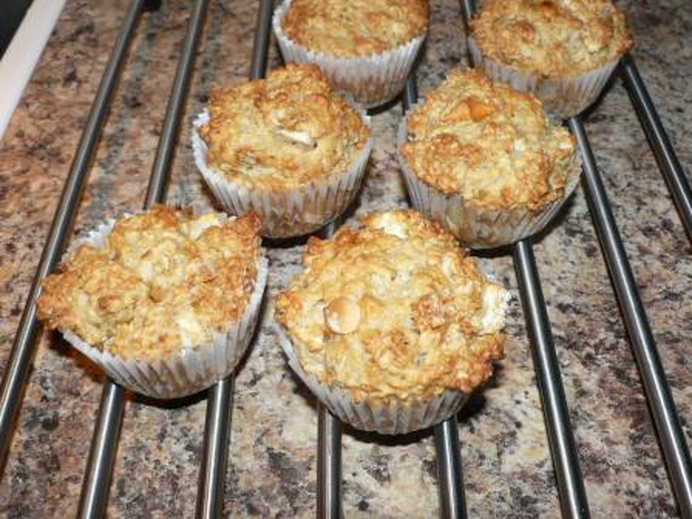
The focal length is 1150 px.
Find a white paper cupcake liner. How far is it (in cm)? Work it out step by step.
Pixel: (184, 360)
Opposite edges: (67, 340), (247, 345)
Apparent span = √((247 - 67)² + (345 - 340)²) = 180 px
Actual span ≈ 6.2 cm
Distance from the camera = focal length · actual span / apparent span = 1150 · 6.2 / 180 = 39.6 cm
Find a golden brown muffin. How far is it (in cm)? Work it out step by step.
Pixel: (394, 312)
Opposite edges: (280, 294), (502, 334)
Apparent span = √((502 - 280)² + (334 - 294)²) = 226 px
Actual span ≈ 7.6 cm
Distance from the camera = focal length · actual span / apparent span = 1150 · 7.6 / 226 = 38.7 cm
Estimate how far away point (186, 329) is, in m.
0.386
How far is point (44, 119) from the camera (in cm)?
53.1
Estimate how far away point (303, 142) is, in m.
0.440
